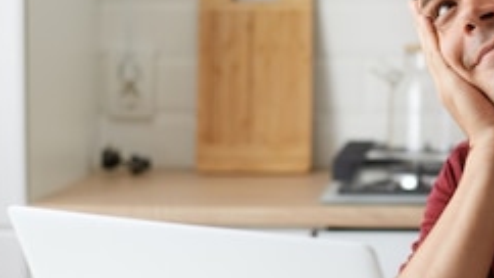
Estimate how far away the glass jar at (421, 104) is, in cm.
340.0
